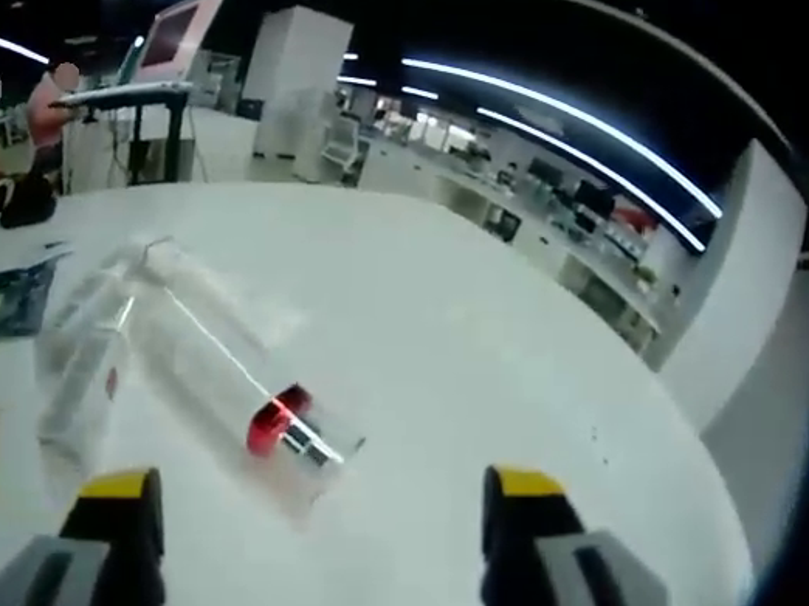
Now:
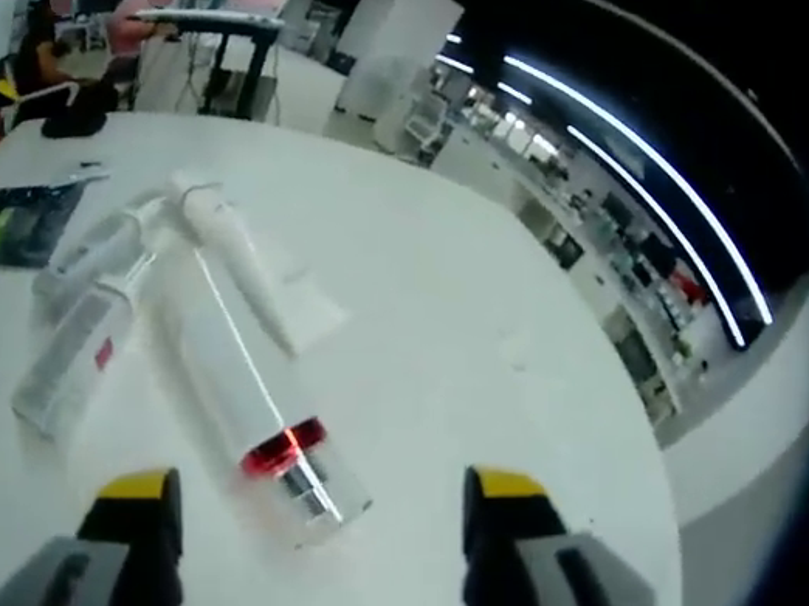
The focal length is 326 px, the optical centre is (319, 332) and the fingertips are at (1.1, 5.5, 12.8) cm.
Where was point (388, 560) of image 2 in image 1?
[398, 498]
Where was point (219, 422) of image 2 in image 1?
[220, 414]
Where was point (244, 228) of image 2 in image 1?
[202, 267]
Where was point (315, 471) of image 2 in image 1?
[308, 425]
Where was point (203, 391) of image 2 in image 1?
[200, 393]
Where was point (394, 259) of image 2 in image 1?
[337, 267]
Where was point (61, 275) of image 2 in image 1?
[58, 328]
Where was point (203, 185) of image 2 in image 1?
[160, 239]
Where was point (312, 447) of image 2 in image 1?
[300, 407]
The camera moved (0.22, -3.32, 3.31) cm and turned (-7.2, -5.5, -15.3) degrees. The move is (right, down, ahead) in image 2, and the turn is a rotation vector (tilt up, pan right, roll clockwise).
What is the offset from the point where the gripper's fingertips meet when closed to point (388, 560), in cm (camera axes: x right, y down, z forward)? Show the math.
In image 1: (398, 498)
Lens distortion: too large to triangulate
Depth ≈ 14.1 cm
Right of the camera ≈ 3.7 cm
Down from the camera ≈ 12.3 cm
Offset = (right, down, depth) − fingertips = (3.7, 12.3, 14.1) − (1.1, 5.5, 12.8) = (2.6, 6.8, 1.3) cm
Between the fingers? no
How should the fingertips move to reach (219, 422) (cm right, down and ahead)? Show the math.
In image 1: (220, 414)
Lens distortion: small
Without the rotation = (220, 414) rotated by (7.2, 5.5, 15.3) degrees = (243, 347)
Parallax in y = 347 − 422 = -75 px
Pixels from centre = 347 − 332 = 15 px
Depth = (focal length × move down − pixels from centre × move ahead) / parallax = (326 × (-3.32) − 15 × 3.31) / (-75) = (-1082.32 − 49.65) / (-75) = -1131.97 / (-75) = 15.1 cm
Right of the camera ≈ -4.9 cm
Down from the camera ≈ 4.5 cm
Offset = (right, down, depth) − fingertips = (-4.9, 4.5, 15.1) − (1.1, 5.5, 12.8) = (-6.0, -1.0, 2.3) cm
Between the fingers? no
